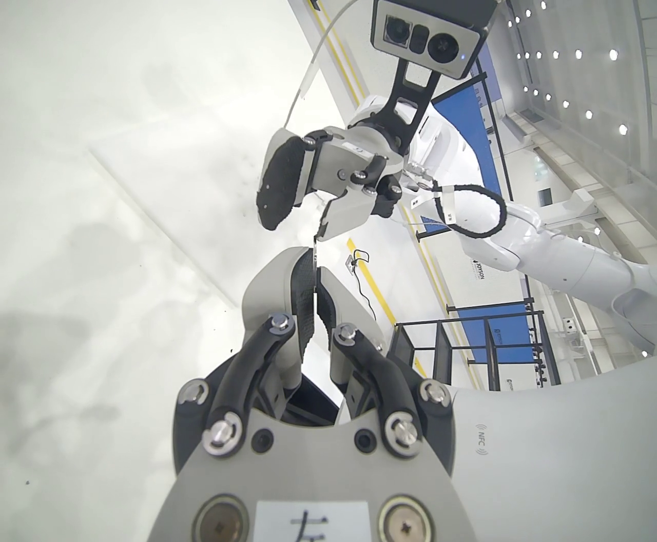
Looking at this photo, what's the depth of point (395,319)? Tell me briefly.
In this image, the depth of point (395,319) is roughly 2.342 m.

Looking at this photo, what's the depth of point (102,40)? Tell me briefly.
In this image, the depth of point (102,40) is roughly 0.201 m.

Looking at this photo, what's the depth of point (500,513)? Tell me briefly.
In this image, the depth of point (500,513) is roughly 0.252 m.

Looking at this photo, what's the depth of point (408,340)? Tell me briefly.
In this image, the depth of point (408,340) is roughly 2.340 m.

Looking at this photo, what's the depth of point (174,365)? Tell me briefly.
In this image, the depth of point (174,365) is roughly 0.220 m.

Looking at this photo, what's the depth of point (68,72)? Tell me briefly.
In this image, the depth of point (68,72) is roughly 0.178 m.

